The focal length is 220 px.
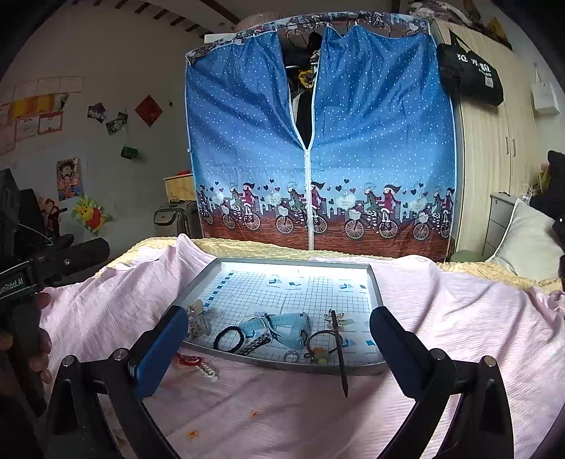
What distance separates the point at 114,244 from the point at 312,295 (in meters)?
2.17

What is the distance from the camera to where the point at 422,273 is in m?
0.42

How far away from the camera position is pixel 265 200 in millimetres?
1137

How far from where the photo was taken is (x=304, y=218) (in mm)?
1092

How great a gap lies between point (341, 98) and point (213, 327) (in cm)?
105.5

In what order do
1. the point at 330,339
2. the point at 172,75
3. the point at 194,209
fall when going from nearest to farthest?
1. the point at 330,339
2. the point at 194,209
3. the point at 172,75

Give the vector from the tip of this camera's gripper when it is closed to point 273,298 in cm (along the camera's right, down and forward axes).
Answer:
(-1.2, 6.2, 26.8)

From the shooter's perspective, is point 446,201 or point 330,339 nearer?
point 330,339

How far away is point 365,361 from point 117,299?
1.484ft

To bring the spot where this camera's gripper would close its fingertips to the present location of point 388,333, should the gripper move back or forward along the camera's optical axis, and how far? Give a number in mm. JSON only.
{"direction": "back", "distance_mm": 47}

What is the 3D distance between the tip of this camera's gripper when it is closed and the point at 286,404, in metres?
0.17

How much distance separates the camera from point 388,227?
3.117ft

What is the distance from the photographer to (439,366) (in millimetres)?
52

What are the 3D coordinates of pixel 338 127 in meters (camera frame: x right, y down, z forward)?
(0.281, -0.566, 0.900)

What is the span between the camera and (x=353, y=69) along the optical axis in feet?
2.39

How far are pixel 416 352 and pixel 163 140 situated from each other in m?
2.85

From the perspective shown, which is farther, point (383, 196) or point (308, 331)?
point (383, 196)

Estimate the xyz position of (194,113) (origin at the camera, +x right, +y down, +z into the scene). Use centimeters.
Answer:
(-53.1, -83.3, 110.8)

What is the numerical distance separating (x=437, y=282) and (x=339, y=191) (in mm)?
704

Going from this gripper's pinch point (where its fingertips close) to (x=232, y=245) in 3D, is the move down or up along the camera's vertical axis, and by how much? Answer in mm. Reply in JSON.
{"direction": "up", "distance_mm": 37}

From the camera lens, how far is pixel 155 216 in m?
1.41

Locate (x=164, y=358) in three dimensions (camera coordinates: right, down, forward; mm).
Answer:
(-48, 47, 73)

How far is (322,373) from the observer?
0.24 meters

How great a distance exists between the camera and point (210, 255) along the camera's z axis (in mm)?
558

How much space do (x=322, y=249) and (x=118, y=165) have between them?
2.12 metres

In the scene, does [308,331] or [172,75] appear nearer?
[308,331]

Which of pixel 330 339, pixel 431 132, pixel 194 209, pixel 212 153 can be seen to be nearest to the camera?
pixel 330 339
